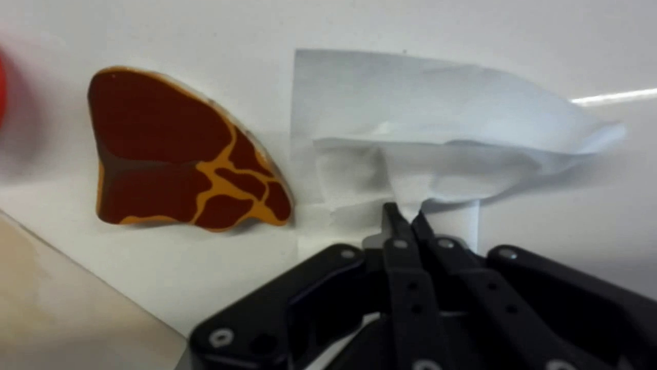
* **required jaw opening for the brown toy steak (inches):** 3
